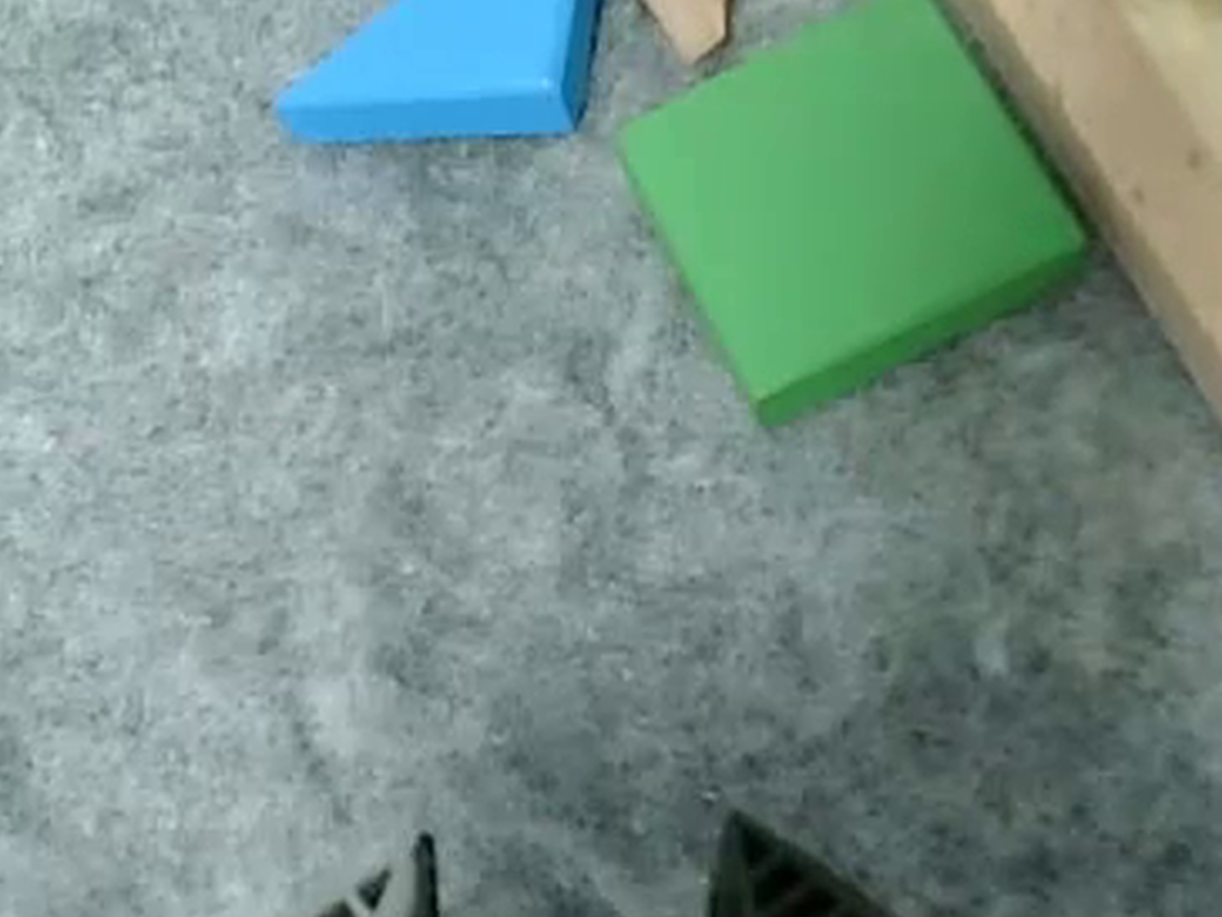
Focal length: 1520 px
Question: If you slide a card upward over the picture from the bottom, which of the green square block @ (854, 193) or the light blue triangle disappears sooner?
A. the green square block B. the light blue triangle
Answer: A.

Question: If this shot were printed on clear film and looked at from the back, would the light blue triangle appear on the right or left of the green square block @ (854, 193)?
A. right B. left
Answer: A.

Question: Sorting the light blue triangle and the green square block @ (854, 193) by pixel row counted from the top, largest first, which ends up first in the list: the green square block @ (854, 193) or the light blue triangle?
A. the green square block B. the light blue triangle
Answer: A.

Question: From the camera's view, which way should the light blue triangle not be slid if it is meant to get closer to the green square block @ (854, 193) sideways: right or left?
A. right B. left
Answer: B.

